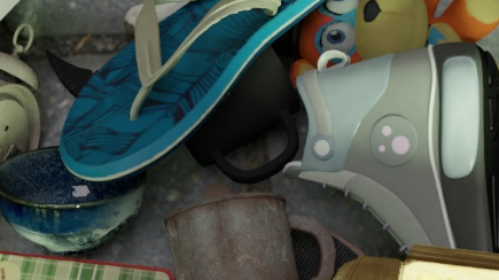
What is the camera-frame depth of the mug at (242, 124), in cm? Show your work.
Edge pixels: (282, 63), (198, 163)
True span across the view: about 10.0 cm
Span in pixels = sqrt((282 - 198)^2 + (163 - 63)^2) = 131 px
Focal length: about 1050 px
Depth = focal length * true span / span in pixels = 1050 * 10.0 / 131 = 80.2 cm
